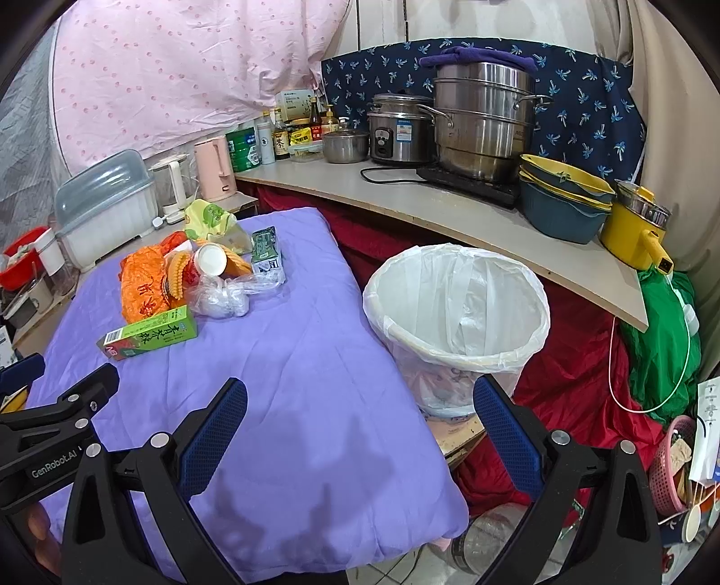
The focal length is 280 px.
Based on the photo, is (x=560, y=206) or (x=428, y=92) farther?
(x=428, y=92)

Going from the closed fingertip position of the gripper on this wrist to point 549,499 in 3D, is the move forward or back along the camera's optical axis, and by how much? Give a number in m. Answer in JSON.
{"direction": "back", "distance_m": 0.088}

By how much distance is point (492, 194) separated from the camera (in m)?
0.577

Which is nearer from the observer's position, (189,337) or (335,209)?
(189,337)

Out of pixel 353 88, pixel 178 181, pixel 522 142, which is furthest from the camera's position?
pixel 353 88

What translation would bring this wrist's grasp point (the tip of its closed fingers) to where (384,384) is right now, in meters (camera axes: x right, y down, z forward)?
(0.023, 0.051, 0.161)

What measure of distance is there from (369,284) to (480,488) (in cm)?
71.8

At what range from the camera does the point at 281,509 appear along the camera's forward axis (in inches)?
7.16

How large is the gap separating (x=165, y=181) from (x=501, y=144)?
104.7 cm

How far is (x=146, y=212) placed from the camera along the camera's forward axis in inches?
26.70

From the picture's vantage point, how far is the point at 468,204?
1.936 ft

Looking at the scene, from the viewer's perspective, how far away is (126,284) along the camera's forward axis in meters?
0.317

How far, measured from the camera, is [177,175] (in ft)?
2.259

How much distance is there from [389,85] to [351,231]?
766 millimetres

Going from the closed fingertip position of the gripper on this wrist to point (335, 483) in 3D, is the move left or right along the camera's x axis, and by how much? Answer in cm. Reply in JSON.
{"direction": "left", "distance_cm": 2.4}

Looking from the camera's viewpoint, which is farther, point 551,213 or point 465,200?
point 465,200

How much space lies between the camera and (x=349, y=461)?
0.223 m

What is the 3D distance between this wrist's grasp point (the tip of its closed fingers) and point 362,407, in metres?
0.155

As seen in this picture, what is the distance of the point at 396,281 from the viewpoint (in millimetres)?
430

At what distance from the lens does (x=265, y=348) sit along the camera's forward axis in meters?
0.324

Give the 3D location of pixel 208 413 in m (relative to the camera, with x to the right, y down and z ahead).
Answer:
(-0.053, 0.038, 0.080)

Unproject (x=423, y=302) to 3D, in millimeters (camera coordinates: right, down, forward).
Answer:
(110, 1, 495)

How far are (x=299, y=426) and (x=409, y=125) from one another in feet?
2.869

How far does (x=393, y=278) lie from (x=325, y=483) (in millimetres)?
303

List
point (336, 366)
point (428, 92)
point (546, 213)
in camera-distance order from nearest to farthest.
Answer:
point (336, 366) → point (546, 213) → point (428, 92)

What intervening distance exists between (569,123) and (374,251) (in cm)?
80.2

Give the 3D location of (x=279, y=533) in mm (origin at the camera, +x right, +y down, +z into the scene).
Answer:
(-68, 191, 165)
